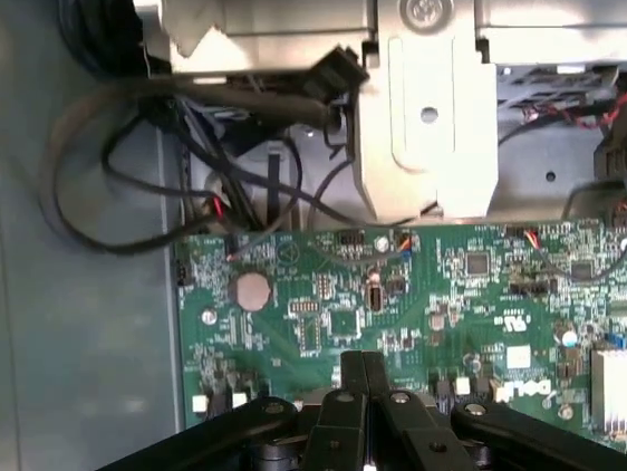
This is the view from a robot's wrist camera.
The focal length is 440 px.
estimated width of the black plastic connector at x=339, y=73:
14 mm
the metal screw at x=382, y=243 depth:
236 mm
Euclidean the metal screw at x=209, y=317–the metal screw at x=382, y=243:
101 mm
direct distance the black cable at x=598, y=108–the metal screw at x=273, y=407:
210 mm
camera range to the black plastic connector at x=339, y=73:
145 mm
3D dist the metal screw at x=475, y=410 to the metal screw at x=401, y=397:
18 mm
